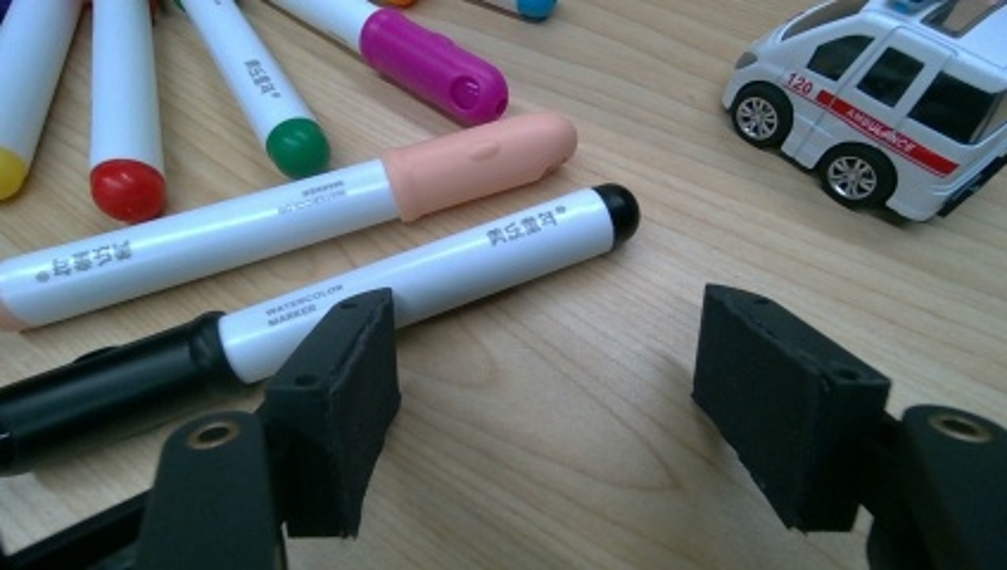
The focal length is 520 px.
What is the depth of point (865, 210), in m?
0.129
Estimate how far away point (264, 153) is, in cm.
14.1
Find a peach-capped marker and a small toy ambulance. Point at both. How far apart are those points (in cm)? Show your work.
Peach-capped marker: at (67, 279), depth ≈ 10.7 cm
Small toy ambulance: at (865, 89), depth ≈ 11.3 cm
Offset across the image ≈ 17.6 cm
Depth offset = 11.3 − 10.7 = 0.6 cm
Distance = √(offset across the image² + depth offset²) = √(17.6² + 0.6²) = 17.6 cm
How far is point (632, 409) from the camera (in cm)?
10.3
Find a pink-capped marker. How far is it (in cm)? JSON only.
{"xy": [414, 55], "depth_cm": 14.0}
